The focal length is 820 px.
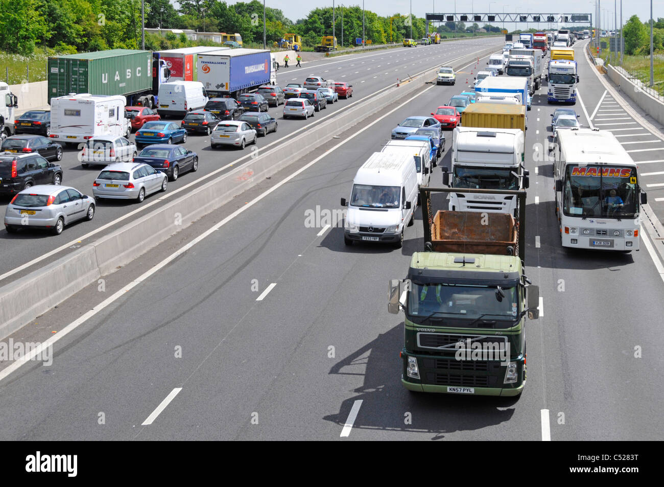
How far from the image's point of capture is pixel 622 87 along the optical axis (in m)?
70.4

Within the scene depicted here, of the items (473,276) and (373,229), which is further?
(373,229)

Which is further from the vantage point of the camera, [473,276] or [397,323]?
[397,323]

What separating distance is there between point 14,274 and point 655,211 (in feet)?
68.5

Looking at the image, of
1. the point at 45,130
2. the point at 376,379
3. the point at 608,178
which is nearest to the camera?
the point at 376,379

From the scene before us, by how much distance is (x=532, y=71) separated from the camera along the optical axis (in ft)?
225

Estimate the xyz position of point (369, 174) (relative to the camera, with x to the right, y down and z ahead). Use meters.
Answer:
(1.13, -2.10, 24.88)

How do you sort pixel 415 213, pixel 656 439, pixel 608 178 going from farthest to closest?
1. pixel 415 213
2. pixel 608 178
3. pixel 656 439

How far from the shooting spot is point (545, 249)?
23.8 meters

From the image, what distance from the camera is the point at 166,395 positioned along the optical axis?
13.6 meters

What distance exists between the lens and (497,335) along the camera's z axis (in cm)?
1245

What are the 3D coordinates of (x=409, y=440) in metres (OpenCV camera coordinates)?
(1.14, 2.89, 12.01)

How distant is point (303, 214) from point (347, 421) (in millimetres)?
15673

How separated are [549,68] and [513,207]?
138 ft

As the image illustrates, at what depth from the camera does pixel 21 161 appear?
1125 inches

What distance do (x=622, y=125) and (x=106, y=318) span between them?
131 feet

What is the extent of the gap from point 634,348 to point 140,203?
1845 cm

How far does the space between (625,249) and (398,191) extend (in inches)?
261

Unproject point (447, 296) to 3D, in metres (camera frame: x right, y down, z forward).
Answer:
(1.81, 0.82, 12.78)

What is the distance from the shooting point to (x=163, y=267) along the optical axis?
21609 millimetres

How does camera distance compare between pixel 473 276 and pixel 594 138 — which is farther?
pixel 594 138

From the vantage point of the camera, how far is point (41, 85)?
2195 inches

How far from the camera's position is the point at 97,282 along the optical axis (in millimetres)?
20000
